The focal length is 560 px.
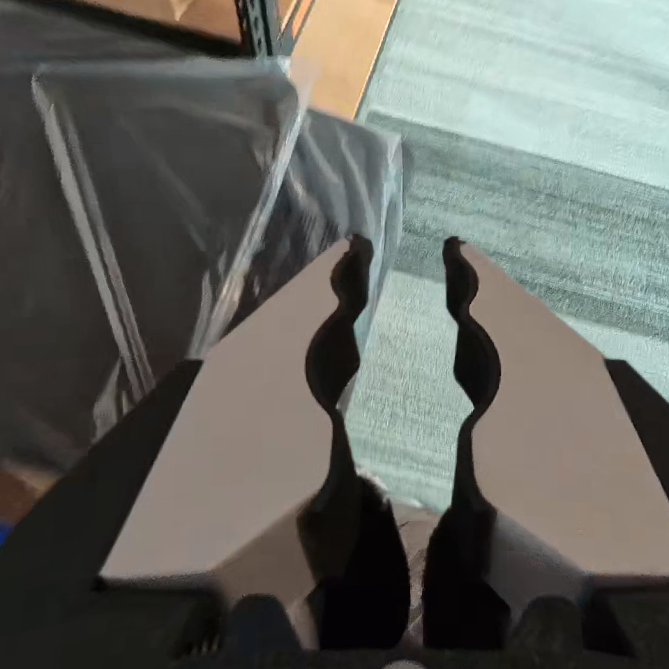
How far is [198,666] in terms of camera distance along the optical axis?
2.19 inches

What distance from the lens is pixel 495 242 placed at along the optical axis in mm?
1384

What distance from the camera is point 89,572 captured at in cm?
6.9

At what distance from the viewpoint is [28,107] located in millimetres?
695

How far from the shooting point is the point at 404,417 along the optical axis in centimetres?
125.0

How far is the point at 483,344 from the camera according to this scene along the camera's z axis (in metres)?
0.10

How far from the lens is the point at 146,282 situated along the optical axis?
61.8cm

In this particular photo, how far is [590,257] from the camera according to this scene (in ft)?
4.47

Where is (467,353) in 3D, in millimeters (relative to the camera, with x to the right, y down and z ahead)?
(26, 3, 103)

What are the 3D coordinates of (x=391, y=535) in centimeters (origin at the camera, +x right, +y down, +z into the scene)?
(3.2, 10.1, 28.9)

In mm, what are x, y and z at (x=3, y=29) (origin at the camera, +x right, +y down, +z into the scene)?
(-394, -376, 735)

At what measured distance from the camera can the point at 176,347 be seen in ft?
1.95
